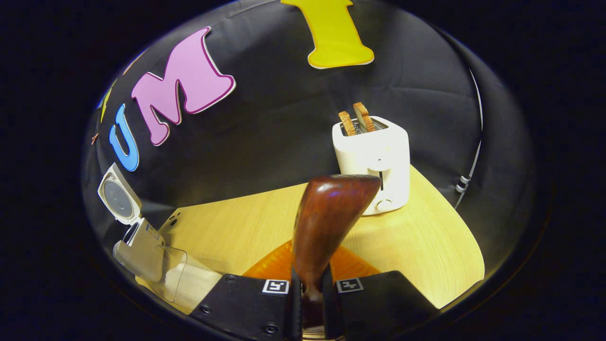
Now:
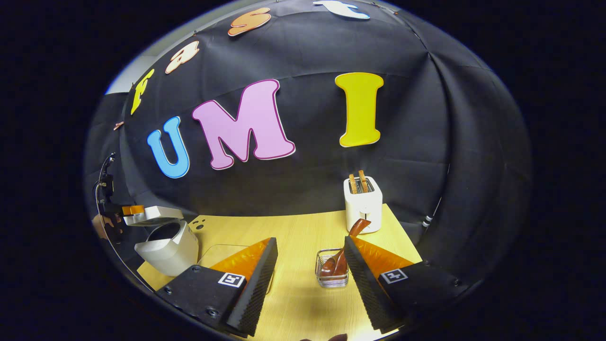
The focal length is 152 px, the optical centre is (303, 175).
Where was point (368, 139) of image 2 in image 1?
[355, 58]
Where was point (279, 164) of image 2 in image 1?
[223, 113]
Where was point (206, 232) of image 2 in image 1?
[176, 230]
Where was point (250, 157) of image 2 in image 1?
[183, 114]
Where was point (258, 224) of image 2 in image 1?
[226, 211]
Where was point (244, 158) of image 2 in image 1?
[177, 119]
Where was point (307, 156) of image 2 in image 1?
[263, 94]
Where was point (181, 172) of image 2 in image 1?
[135, 161]
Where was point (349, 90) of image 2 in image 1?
[304, 5]
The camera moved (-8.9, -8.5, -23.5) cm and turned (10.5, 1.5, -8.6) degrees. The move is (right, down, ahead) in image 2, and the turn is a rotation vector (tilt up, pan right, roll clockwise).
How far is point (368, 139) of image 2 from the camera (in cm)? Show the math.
Match in image 1: (355, 58)
Lens distortion: too large to triangulate
Depth by eye ≈ 52.3 cm
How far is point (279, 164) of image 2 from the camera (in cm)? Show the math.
Match in image 1: (223, 113)
Lens distortion: too large to triangulate
Depth by eye ≈ 55.2 cm
